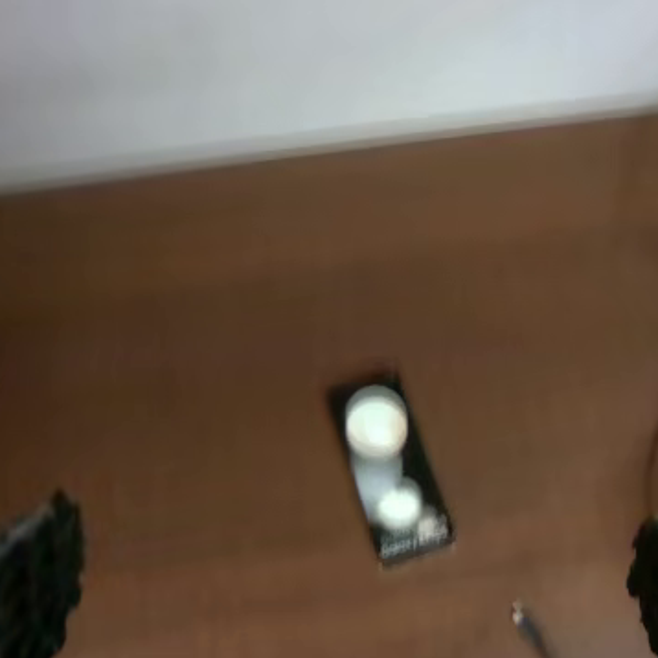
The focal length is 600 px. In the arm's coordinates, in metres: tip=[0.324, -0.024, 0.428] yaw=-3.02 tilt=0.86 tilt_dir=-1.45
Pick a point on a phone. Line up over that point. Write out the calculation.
Phone: at (388, 471)
Where the gripper would land: (367, 578)
Gap right in the image ~ 0.019 m
Gap up in the image ~ 0.088 m
Image right, in the arm's axes = (cos(yaw), sin(yaw)) = (cos(-3.02), sin(-3.02)) = (-0.993, -0.121)
Image up, in the arm's axes = (-sin(yaw), cos(yaw)) = (0.121, -0.993)
Move = gap right * image right + gap up * image up = 0.019 * (-0.993, -0.121) + 0.088 * (0.121, -0.993) = (-0.008, -0.090) m
Goal = tip + move = (0.324, -0.024) + (-0.008, -0.090) = (0.316, -0.114) m
Length of the move = sqrt((-0.008)**2 + (-0.090)**2) = 0.090 m
Lined up to begin with (within 0.02 m)? 0.090 >= 0.02, so no
